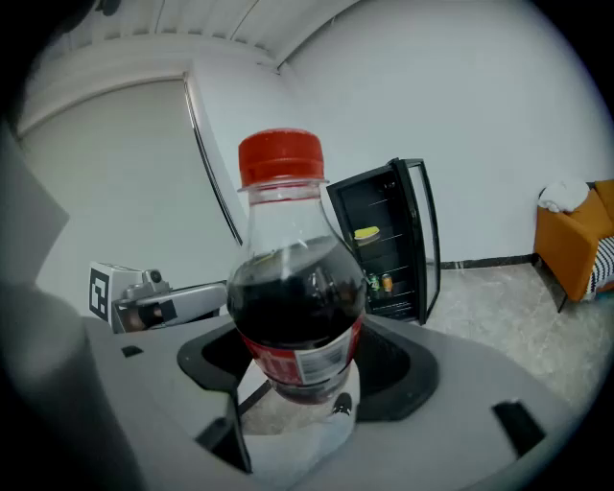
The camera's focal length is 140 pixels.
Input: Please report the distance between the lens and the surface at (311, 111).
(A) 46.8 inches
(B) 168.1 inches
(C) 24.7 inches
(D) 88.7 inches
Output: (A)
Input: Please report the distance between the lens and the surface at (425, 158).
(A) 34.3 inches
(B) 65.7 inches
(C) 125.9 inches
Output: (A)
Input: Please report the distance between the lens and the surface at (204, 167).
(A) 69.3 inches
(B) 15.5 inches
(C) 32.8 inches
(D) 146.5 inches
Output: (C)
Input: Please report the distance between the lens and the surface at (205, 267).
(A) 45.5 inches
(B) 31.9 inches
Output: (B)
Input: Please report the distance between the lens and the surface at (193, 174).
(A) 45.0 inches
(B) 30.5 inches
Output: (B)
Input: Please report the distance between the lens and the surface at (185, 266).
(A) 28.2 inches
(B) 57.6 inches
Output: (A)
